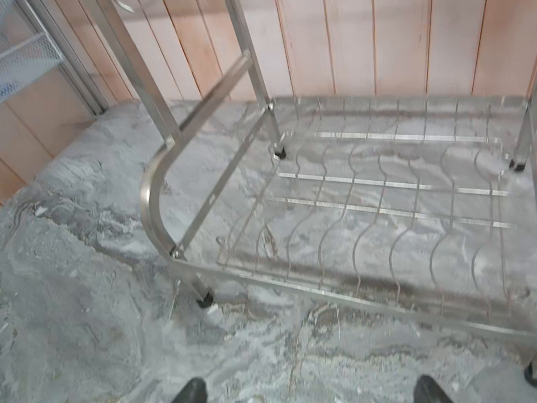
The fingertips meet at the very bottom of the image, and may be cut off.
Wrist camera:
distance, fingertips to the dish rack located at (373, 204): 13.4 inches
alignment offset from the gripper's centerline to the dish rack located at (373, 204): right 2.9 inches, down 3.9 inches
